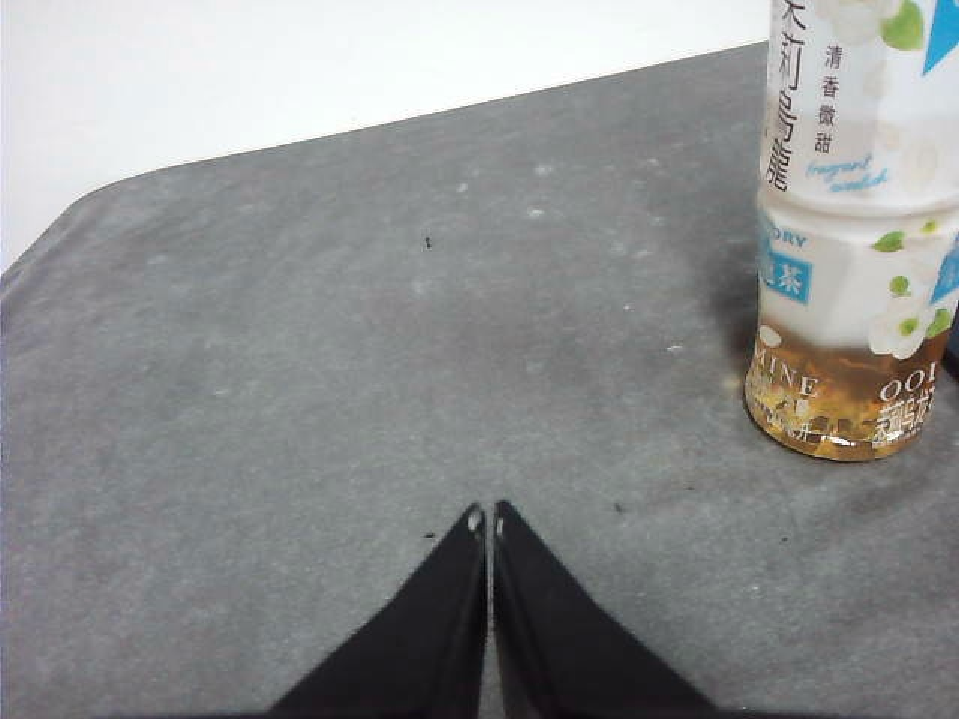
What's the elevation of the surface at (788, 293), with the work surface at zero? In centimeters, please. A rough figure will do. Approx. 7 centimetres
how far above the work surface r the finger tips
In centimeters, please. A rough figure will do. Approx. 11 centimetres
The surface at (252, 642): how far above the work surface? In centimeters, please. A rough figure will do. Approx. 0 centimetres
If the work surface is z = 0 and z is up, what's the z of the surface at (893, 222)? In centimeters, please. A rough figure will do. Approx. 10 centimetres
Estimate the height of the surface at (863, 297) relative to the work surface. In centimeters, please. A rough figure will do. Approx. 7 centimetres
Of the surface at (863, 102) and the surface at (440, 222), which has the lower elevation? The surface at (440, 222)
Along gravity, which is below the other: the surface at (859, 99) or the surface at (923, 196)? The surface at (923, 196)
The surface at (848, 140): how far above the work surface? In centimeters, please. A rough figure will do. Approx. 12 centimetres
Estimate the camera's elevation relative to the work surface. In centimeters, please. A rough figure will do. Approx. 21 centimetres
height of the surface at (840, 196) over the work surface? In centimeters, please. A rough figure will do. Approx. 11 centimetres
